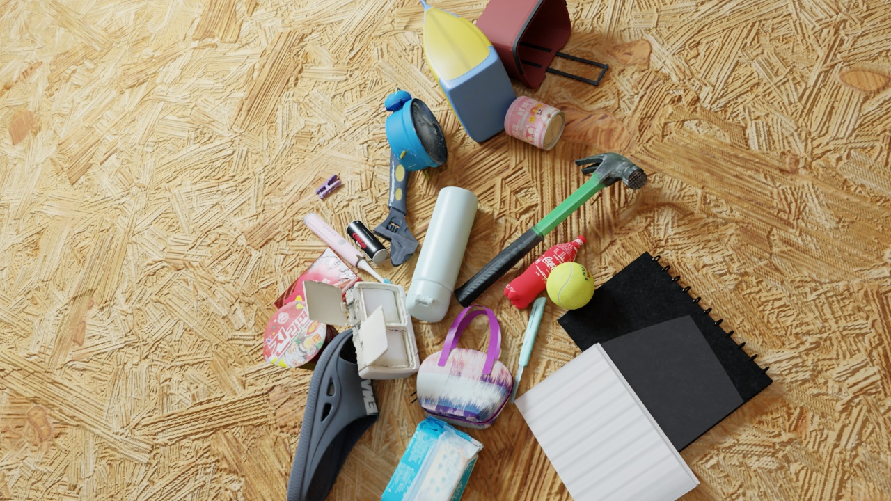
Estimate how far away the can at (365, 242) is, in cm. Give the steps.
Edges: (349, 223), (384, 260)
Physical span across the view ≈ 8.4 cm
Span in the image = √((384 - 349)² + (260 - 223)²) = 51 px
Focal length ≈ 640 px
Depth = focal length · physical span / span in the image = 640 · 8.4 / 51 = 105.4 cm
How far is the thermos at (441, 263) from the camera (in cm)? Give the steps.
Edges: (462, 188), (421, 321)
Physical span across the view ≈ 21.3 cm
Span in the image = √((462 - 421)² + (321 - 188)²) = 139 px
Depth = focal length · physical span / span in the image = 640 · 21.3 / 139 = 98.1 cm
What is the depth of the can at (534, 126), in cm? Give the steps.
Edges: (506, 111), (562, 133)
Physical span across the view ≈ 9.5 cm
Span in the image = √((562 - 506)² + (133 - 111)²) = 60 px
Depth = focal length · physical span / span in the image = 640 · 9.5 / 60 = 101.3 cm
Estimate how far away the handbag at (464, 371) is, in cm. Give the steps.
Edges: (470, 306), (470, 428)
Physical span across the view ≈ 17.4 cm
Span in the image = 428 - 306 = 122 px
Depth = focal length · physical span / span in the image = 640 · 17.4 / 122 = 91.3 cm
